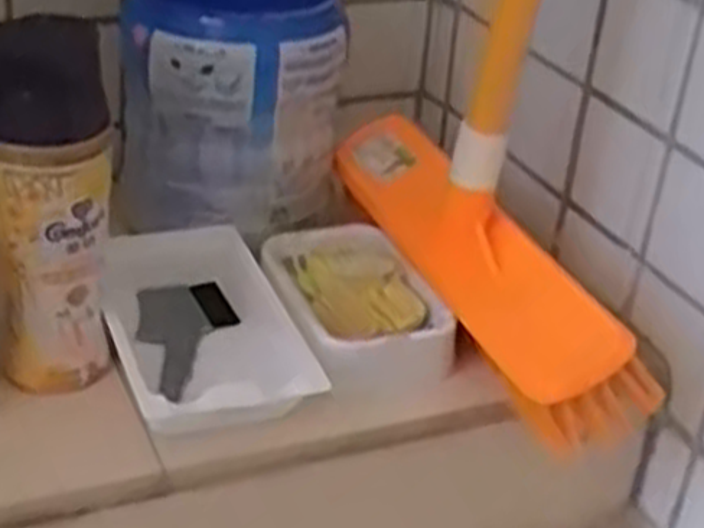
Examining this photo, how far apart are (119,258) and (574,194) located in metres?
0.296

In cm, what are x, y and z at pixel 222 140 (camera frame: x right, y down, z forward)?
(-7.6, -7.3, 67.8)

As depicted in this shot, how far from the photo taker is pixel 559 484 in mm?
705

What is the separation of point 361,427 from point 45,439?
0.535ft

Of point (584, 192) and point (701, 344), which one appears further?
point (584, 192)

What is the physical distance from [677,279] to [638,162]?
0.072 metres

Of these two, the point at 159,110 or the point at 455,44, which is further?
the point at 455,44

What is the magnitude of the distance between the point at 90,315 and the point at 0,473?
0.314 feet

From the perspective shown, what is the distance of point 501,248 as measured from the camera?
2.163 feet

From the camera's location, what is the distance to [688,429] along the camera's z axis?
689 millimetres

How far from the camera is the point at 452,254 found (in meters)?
0.679

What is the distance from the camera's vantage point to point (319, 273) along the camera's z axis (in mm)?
686

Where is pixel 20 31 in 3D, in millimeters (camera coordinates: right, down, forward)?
(-157, -111, 537)

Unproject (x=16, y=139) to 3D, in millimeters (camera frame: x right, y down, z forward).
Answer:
(-165, -61, 556)

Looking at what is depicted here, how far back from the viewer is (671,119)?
2.162 ft

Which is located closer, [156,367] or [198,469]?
[198,469]

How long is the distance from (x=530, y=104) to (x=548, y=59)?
3.6 cm

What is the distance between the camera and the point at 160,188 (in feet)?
2.338

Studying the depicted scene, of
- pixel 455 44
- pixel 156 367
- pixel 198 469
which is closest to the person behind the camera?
pixel 198 469

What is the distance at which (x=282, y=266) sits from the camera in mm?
687

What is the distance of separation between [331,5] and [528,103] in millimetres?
151

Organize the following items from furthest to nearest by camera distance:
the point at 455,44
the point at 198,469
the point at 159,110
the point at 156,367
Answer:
the point at 455,44
the point at 159,110
the point at 156,367
the point at 198,469

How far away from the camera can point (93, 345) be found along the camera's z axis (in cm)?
61.1
